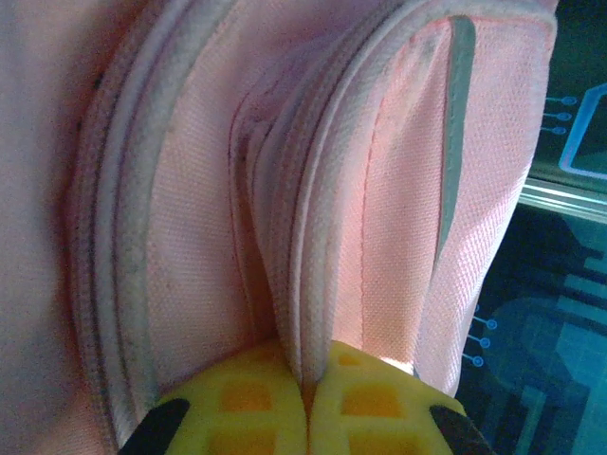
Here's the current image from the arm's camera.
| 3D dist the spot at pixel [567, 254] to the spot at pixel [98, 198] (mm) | 817 |
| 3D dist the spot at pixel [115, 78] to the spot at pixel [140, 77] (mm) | 4 |
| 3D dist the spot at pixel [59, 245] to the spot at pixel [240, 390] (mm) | 41 |
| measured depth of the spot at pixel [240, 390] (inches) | 2.5 |
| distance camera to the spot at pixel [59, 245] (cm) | 6.6 |
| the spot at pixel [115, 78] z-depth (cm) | 6.1 |
